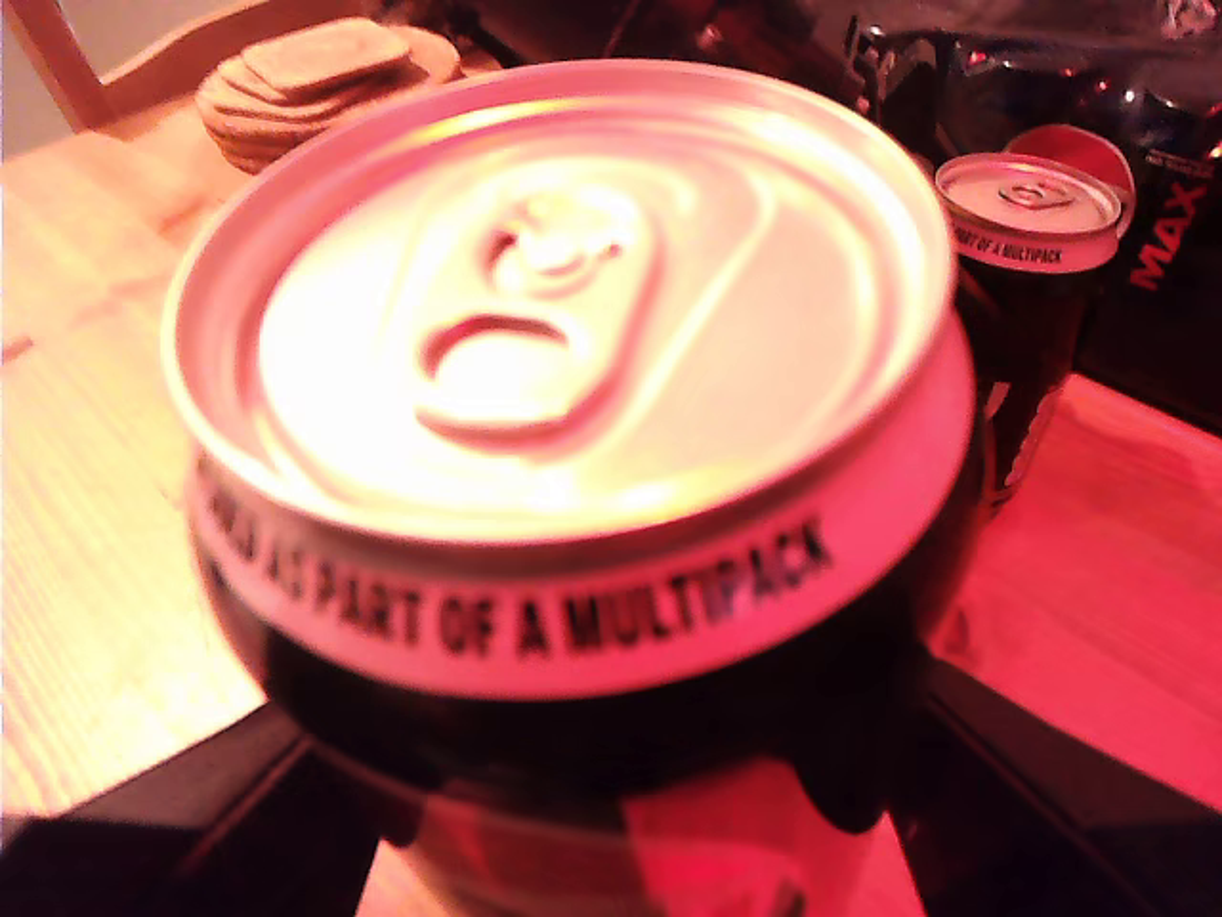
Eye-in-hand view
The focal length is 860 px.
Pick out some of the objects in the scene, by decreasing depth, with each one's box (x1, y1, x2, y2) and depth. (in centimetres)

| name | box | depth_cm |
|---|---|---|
| wooden chair | [4, 0, 369, 130] | 69.8 |
| stack of coasters | [197, 17, 460, 174] | 57.2 |

